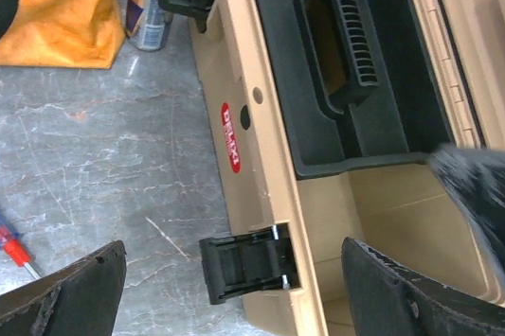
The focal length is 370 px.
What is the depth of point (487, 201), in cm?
14.8
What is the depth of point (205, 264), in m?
0.279
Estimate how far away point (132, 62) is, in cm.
44.4
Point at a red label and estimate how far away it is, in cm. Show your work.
Position in the image: (225, 114)
Opposite edges: (222, 104), (237, 172)
Apparent size = sqrt((237 - 222)^2 + (172 - 104)^2) = 70 px
Real size ≈ 7.8 cm
Depth = focal length * real size / apparent size = 370 * 7.8 / 70 = 41.2 cm
